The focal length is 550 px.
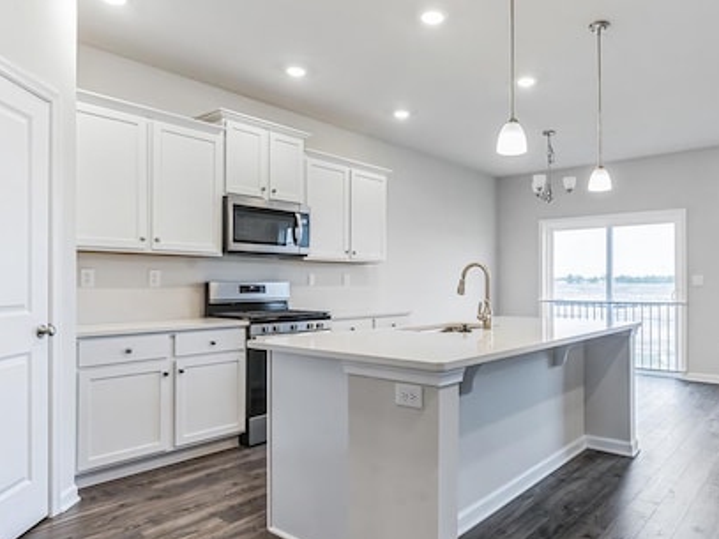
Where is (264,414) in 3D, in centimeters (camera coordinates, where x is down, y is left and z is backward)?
(99, 63, -383)

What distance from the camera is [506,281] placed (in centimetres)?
745

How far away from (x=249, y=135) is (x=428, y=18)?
1.63 meters

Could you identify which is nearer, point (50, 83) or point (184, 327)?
point (50, 83)

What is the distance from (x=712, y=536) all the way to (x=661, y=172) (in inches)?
190

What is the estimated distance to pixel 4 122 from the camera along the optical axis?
2506mm

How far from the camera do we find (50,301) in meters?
2.77

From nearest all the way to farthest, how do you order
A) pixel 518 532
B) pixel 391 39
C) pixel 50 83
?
pixel 518 532
pixel 50 83
pixel 391 39

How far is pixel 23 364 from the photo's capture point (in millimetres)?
2602

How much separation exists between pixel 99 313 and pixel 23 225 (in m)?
1.20

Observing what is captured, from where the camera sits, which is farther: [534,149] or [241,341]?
[534,149]

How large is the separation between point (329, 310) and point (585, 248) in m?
3.60

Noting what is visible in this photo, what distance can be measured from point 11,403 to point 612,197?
612 centimetres

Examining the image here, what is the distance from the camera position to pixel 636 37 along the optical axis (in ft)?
10.4

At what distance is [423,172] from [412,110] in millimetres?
1555

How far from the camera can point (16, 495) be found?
2527mm

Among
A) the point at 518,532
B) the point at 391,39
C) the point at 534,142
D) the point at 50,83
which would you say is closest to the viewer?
the point at 518,532

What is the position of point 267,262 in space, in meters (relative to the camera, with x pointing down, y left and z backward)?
(-0.05, 0.73, -4.64)

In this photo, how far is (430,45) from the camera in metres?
3.47

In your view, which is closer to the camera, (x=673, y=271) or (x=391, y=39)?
(x=391, y=39)

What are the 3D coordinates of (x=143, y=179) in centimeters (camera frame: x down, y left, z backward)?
(-55, 130, -362)

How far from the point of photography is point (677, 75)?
3.68 meters

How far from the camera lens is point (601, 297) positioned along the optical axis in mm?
6610
